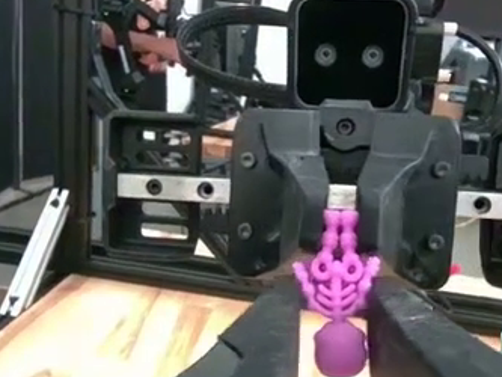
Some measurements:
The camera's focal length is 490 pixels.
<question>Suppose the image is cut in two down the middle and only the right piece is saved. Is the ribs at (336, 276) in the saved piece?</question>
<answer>yes</answer>
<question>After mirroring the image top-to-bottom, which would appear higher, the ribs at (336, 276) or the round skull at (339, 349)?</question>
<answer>the round skull</answer>
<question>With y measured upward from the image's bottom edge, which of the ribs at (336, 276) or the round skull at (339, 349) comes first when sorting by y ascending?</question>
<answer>the round skull</answer>
